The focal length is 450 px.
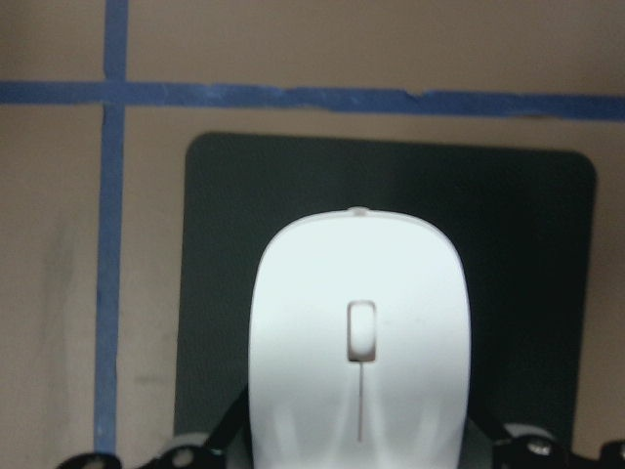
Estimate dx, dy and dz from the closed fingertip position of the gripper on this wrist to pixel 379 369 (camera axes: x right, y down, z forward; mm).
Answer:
(6, -20, -34)

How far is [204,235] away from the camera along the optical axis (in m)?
0.190

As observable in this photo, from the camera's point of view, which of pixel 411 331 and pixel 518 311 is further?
pixel 518 311

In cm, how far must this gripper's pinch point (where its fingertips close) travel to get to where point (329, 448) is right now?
3.1

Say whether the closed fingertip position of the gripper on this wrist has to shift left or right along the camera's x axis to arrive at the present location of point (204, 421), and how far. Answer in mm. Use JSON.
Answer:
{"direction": "left", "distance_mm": 59}

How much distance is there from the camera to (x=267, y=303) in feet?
0.412

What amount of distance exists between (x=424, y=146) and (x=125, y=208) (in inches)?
4.97

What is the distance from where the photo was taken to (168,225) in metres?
0.191

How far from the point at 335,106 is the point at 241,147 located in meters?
0.041

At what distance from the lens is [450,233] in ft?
0.597

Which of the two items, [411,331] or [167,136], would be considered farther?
[167,136]

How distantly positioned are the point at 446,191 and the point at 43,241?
6.74 inches

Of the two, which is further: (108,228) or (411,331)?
(108,228)

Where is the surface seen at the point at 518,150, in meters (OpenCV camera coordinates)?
(0.080, -0.033, 0.178)

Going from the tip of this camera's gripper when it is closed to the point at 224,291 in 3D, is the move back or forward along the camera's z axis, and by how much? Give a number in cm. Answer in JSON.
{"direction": "forward", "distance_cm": 3.0}

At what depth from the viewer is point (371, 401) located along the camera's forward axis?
12.7 centimetres

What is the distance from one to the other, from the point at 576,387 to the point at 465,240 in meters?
0.074

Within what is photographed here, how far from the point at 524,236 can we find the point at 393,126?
0.068m

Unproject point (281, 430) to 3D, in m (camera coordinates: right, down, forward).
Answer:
(-0.009, 0.056, 0.129)

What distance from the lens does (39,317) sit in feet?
0.647

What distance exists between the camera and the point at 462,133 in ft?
0.589

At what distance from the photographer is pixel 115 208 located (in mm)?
192

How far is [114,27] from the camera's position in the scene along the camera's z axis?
188 millimetres

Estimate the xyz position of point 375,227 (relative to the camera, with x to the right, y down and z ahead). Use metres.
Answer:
(0.017, -0.002, 0.124)
